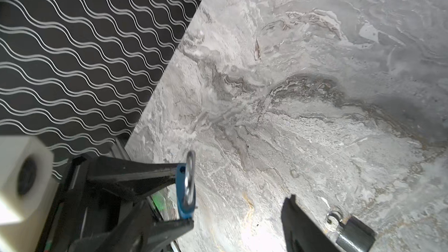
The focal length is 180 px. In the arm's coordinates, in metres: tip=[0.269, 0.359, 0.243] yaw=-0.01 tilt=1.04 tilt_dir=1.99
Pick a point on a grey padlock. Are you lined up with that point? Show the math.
Grey padlock: at (355, 236)
Spot straight below the gripper: (306, 201)
Error right in the image ≈ 0.050 m
Error up in the image ≈ -0.034 m
Image right, in the arm's axes = (cos(yaw), sin(yaw)) = (cos(-0.01), sin(-0.01)) = (1.000, -0.010)
Image up, in the arm's axes = (-sin(yaw), cos(yaw)) = (0.010, 1.000)
Move = error right × image right + error up × image up = 0.050 × (1.000, -0.010) + (-0.034) × (0.010, 1.000) = (0.050, -0.035) m
Goal = tip + move = (0.269, 0.359) + (0.050, -0.035) = (0.319, 0.324) m
Length of the move = √(0.050² + (-0.035)²) = 0.061 m
Lined up (within 0.02 m)? 0.061 ≥ 0.02, so no
